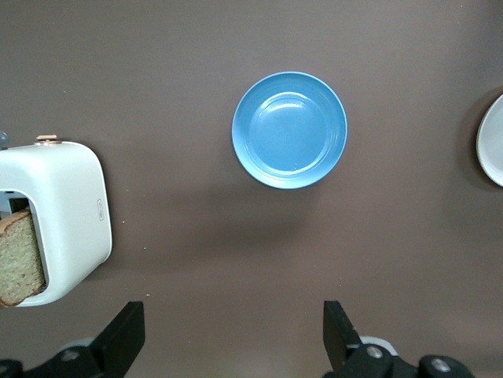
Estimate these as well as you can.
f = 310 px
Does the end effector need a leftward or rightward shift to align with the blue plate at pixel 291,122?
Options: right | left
right
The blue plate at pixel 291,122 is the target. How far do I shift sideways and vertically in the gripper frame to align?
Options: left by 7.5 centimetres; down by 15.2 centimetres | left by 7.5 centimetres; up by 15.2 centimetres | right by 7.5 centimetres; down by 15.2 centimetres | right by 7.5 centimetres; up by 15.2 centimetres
right by 7.5 centimetres; up by 15.2 centimetres
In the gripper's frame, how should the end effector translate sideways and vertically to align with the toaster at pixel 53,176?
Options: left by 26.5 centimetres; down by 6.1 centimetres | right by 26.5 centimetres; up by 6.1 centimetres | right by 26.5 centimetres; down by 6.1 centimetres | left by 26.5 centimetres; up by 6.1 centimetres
left by 26.5 centimetres; up by 6.1 centimetres
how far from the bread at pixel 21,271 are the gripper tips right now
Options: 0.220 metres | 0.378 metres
0.378 metres
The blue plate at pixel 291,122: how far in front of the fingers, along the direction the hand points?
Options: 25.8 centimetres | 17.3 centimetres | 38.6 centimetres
38.6 centimetres
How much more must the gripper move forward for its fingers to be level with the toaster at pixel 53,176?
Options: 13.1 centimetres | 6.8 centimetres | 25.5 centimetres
25.5 centimetres
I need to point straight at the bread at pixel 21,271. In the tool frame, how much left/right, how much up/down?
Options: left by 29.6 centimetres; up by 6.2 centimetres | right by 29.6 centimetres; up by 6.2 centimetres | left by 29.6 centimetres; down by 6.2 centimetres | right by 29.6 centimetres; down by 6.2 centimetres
left by 29.6 centimetres; down by 6.2 centimetres
